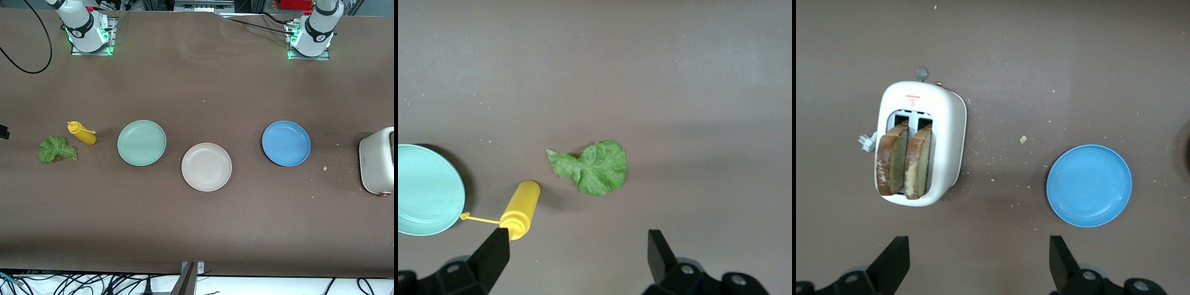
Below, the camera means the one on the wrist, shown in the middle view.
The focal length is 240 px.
the yellow squeeze bottle at pixel (520,211) L-R distance from jaws (inches):
left: 4.4
the ruffled green lettuce leaf at pixel (592,168) offset left or right (inches):
right: 0.2
gripper advance to level with the ruffled green lettuce leaf at pixel (592,168) (inches):
12.7
